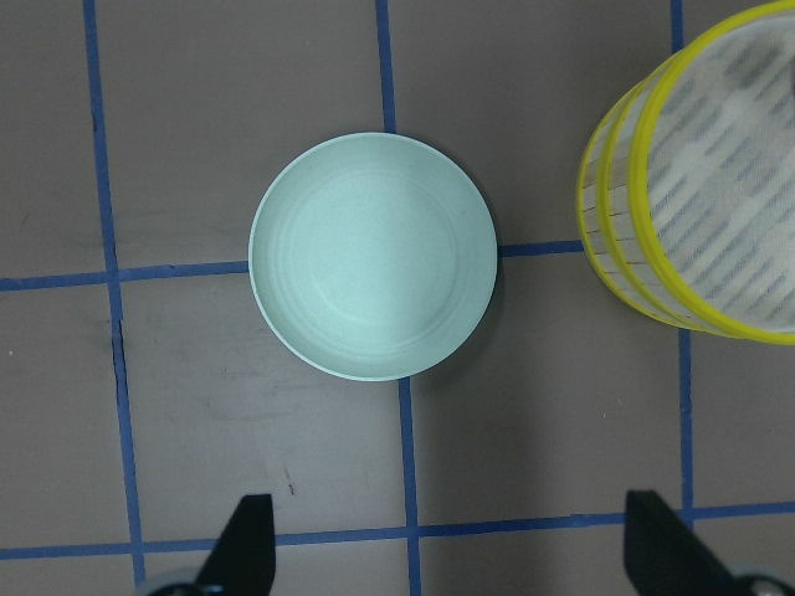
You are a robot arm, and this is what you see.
The width of the pale green plate is 0.199 metres.
